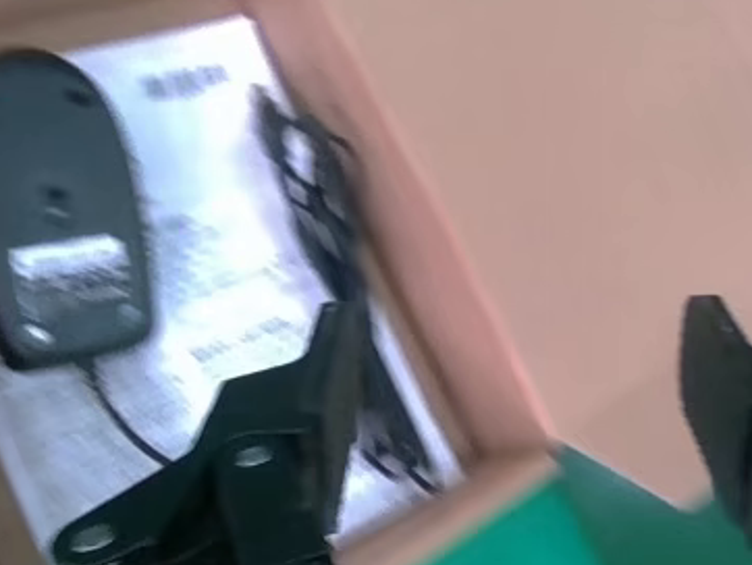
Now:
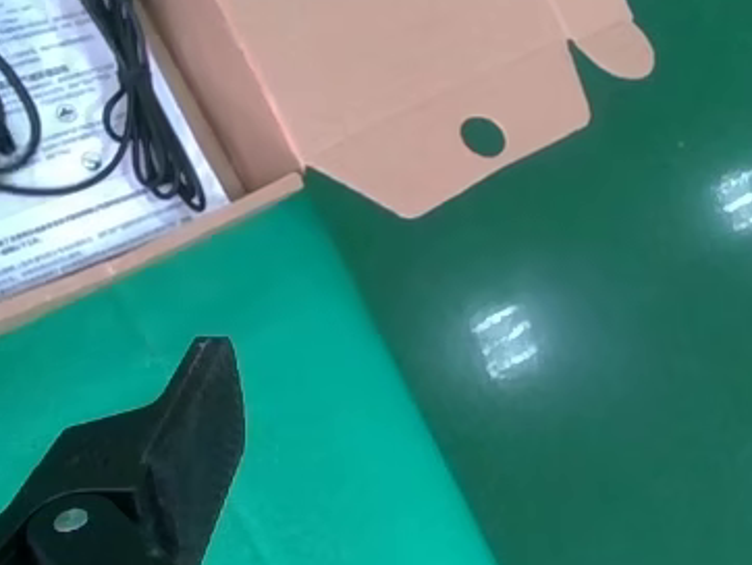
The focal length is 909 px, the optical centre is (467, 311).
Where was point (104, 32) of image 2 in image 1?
[324, 277]
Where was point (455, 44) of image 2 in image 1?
[723, 276]
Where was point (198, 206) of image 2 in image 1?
[428, 481]
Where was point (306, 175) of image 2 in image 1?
[560, 457]
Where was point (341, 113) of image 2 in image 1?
[598, 375]
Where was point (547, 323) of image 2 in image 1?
out of view
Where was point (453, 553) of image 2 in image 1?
out of view
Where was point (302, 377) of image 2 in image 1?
out of view
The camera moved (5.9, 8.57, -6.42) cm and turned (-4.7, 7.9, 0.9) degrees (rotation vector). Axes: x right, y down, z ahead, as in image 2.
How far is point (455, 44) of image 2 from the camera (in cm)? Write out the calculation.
In image 1: (723, 276)
Lens distortion: small
Without the rotation = (723, 276) rotated by (4.7, -7.9, -0.9) degrees = (592, 200)
Shift in y = 200 − 44 = 156 px
Pixels from centre = 200 − 311 = -111 px
Depth = (focal length × move down − pixels from centre × move ahead) / shift = (909 × 8.57 − (-111) × (-6.42)) / 156 = (7790.13 − 712.62) / 156 = 7077.51 / 156 = 45.4 cm
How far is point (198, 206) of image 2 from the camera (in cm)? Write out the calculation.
In image 1: (428, 481)
Lens distortion: small
Without the rotation = (428, 481) rotated by (4.7, -7.9, -0.9) degrees = (304, 408)
Shift in y = 408 − 206 = 202 px
Pixels from centre = 408 − 311 = 97 px
Depth = (focal length × move down − pixels from centre × move ahead) / shift = (909 × 8.57 − 97 × (-6.42)) / 202 = (7790.13 − (-622.74)) / 202 = 8412.87 / 202 = 41.6 cm
